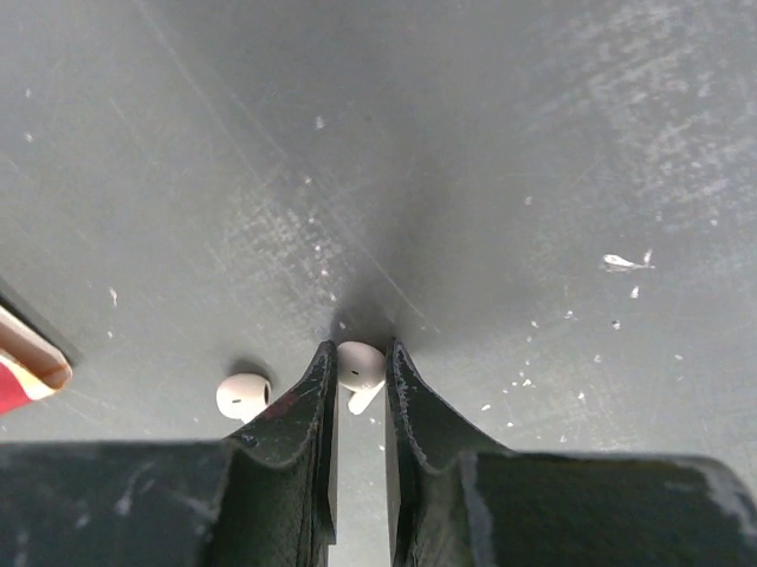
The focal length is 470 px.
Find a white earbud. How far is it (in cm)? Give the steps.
Position in the image: (243, 395)
Endpoints: (239, 419), (246, 373)
Size in pixels = √((246 - 239)² + (419 - 373)²) = 47 px
Actual size ≈ 1.6 cm
Distance from the camera = focal length × actual size / size in pixels = 470 × 1.6 / 47 = 16.0 cm
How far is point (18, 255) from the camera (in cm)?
15.6
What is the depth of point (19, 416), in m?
0.206
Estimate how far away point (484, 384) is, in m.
0.153
